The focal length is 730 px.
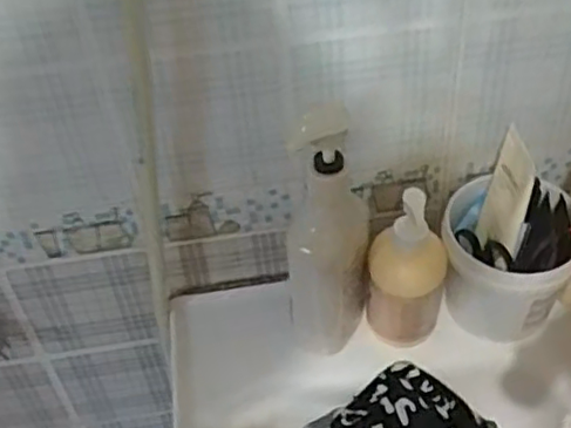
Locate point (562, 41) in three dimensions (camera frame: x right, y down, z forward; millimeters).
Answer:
(236, -147, 613)

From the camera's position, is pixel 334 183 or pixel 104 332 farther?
pixel 104 332

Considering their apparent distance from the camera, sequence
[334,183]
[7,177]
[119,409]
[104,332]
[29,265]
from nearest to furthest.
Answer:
[334,183]
[7,177]
[29,265]
[104,332]
[119,409]

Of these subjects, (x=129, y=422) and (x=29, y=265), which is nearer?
(x=29, y=265)

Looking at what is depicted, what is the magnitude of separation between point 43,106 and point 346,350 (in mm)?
364

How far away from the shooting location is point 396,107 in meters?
0.648

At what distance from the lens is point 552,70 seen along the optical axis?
0.633 metres

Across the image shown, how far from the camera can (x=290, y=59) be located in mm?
600

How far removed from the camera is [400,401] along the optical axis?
716mm

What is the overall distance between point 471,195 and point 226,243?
0.252m

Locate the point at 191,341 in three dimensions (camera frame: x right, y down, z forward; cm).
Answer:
(-9.8, 13.4, 76.6)

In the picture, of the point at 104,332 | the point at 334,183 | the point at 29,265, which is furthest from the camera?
the point at 104,332

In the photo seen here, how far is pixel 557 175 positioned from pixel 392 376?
262 millimetres

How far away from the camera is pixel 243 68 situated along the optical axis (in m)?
0.616

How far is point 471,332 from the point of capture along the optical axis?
27.95 inches

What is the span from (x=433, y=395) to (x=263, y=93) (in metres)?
0.336

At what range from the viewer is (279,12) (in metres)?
0.575

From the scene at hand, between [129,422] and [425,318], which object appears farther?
[129,422]

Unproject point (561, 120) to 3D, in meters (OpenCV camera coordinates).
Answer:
(0.259, -0.088, 0.677)

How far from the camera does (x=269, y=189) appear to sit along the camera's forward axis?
2.333 ft

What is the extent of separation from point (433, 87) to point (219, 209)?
239 millimetres

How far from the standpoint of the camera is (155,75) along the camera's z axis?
622mm

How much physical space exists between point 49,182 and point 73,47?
145mm
